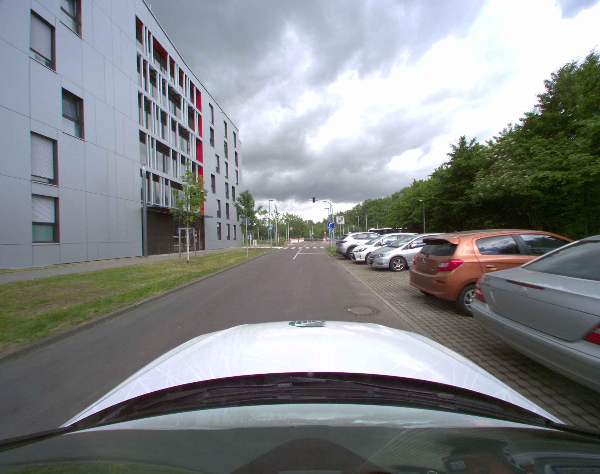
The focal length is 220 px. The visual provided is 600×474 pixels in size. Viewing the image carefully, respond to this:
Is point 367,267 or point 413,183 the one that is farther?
point 413,183

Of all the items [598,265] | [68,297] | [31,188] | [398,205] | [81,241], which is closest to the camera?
[598,265]

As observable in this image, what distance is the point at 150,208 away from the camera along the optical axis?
1655 cm

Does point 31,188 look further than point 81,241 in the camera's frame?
No

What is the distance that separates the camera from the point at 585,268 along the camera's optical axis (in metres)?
2.20

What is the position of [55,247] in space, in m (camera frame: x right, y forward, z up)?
(-12.06, 10.91, -0.57)

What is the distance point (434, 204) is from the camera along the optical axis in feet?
53.2

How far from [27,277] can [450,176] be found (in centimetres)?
2002

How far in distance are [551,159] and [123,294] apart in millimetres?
15756

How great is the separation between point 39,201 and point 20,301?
944 centimetres

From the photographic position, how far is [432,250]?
15.3 feet

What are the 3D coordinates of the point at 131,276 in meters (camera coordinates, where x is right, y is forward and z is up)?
(-5.79, 7.52, -1.35)

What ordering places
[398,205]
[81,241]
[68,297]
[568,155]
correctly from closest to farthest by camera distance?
[68,297] < [568,155] < [81,241] < [398,205]

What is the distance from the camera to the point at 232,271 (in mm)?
10224

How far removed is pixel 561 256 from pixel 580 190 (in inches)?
373

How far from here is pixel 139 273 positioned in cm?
823

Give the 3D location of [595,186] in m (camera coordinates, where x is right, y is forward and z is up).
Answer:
(10.50, 8.07, 1.75)

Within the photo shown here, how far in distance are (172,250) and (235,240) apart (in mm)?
14796

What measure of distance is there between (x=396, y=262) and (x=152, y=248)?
57.6 feet

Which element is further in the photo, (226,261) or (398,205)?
(398,205)

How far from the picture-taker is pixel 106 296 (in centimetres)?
535

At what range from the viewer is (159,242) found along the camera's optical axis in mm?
18036

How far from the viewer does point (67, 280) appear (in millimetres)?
6209
